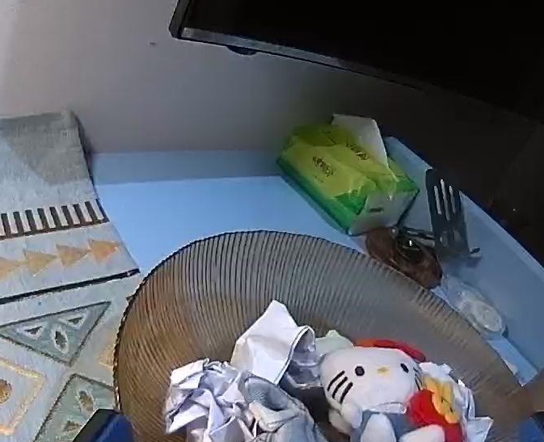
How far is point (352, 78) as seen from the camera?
0.600 meters

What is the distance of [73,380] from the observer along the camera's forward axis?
26.9cm

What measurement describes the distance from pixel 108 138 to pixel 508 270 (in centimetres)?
43.2

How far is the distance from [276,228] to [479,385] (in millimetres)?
245

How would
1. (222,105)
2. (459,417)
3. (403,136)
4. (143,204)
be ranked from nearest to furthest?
(459,417) → (143,204) → (222,105) → (403,136)

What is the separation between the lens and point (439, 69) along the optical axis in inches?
20.15

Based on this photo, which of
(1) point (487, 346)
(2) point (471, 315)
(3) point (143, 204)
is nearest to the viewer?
(1) point (487, 346)

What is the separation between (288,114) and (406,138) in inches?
9.95

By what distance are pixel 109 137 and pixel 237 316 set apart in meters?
0.244

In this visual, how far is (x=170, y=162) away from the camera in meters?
0.504

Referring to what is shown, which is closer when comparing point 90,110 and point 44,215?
point 44,215

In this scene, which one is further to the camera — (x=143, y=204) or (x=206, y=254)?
(x=143, y=204)

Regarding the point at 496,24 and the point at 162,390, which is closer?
the point at 162,390

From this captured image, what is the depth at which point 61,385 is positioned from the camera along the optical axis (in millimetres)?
262

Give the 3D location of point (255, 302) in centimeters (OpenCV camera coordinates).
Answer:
(-1.2, 5.5, 33.5)

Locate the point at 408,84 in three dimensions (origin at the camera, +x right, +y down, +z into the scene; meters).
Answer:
(0.142, -0.148, 0.501)

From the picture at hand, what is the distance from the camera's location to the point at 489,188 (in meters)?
1.041

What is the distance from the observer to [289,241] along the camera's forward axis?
34.4cm

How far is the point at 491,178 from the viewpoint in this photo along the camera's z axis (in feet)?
3.327

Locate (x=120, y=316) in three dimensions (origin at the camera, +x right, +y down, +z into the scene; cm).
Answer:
(-10.4, 6.2, 32.2)

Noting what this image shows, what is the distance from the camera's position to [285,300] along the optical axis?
34.9cm

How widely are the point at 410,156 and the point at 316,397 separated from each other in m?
0.389

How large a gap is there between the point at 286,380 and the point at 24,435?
0.494 feet
